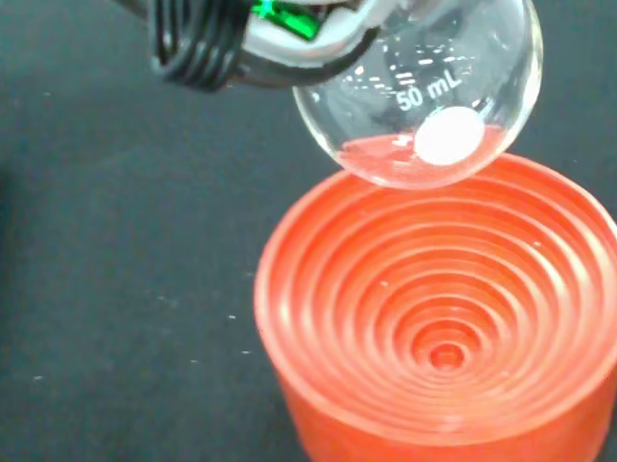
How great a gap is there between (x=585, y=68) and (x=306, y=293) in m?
0.176

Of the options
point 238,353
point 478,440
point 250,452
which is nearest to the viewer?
point 478,440

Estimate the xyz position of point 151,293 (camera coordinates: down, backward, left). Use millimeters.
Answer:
(21, -274, 53)

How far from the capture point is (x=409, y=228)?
225 millimetres

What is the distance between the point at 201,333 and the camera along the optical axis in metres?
0.259

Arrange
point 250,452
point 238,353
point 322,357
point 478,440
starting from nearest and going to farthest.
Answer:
point 478,440 → point 322,357 → point 250,452 → point 238,353

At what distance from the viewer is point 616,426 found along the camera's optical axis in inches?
8.46

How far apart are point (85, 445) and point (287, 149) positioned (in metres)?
0.135

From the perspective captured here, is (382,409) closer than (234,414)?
Yes

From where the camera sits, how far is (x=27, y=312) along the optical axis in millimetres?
276

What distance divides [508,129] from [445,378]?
0.071 meters

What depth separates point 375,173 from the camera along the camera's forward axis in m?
0.175

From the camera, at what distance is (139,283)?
0.911 ft

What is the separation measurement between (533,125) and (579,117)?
0.058 ft

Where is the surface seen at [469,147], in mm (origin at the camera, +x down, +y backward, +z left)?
(-18, -168, -34)

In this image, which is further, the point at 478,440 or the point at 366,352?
the point at 366,352

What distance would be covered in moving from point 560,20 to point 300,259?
197 mm

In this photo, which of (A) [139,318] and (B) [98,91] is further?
(B) [98,91]

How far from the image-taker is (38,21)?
403mm

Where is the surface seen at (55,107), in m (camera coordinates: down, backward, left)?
(-0.053, -0.353, 0.108)

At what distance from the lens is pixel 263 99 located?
33.6cm

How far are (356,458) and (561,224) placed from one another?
8.2 cm

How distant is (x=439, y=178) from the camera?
0.173 meters
